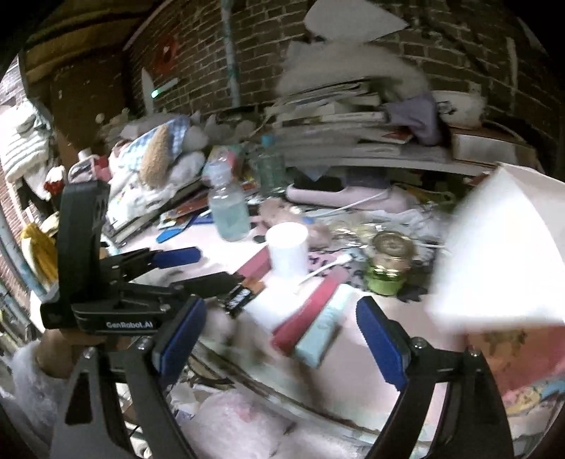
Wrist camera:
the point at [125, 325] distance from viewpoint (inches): 4.1
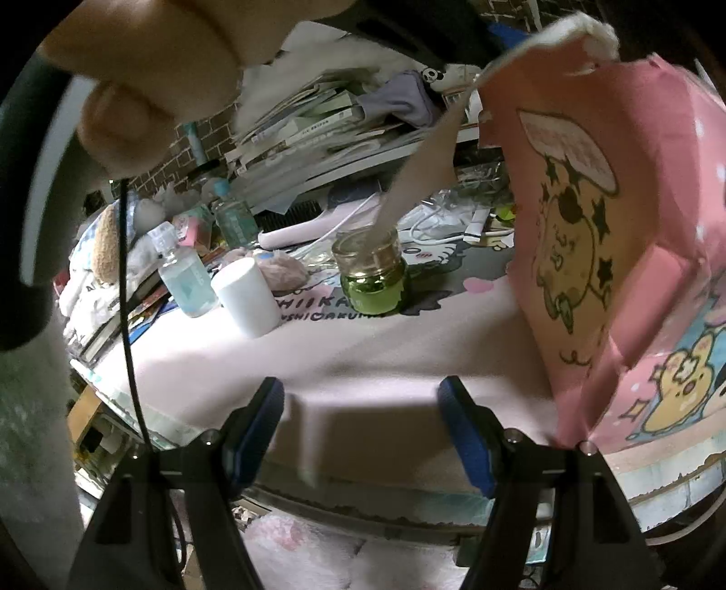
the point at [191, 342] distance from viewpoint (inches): 9.0
